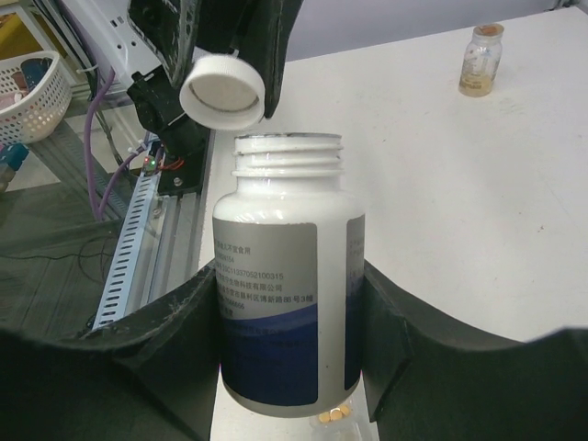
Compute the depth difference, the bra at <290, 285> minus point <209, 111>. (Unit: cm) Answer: No bra in view.
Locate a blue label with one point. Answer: <287, 303>
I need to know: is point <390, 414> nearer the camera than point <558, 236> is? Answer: Yes.
